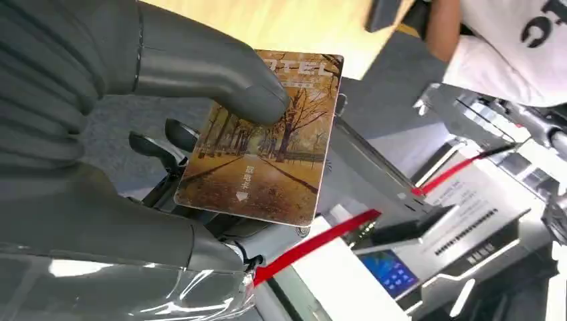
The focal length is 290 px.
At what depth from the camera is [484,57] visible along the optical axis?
0.757 meters

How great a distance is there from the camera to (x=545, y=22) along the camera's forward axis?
0.647 meters

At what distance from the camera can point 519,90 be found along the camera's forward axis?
0.742 metres

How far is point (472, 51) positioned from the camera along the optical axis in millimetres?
765

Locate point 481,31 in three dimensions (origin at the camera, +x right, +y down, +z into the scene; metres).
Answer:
(0.511, -0.339, 0.742)

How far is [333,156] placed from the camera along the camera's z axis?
141.2cm

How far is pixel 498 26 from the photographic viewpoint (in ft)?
2.328

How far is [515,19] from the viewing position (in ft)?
2.239

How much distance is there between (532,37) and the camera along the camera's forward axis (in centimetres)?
67.4

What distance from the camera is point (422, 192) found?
1.790m

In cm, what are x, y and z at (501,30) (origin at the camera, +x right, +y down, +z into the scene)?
(54.0, -32.8, 71.0)
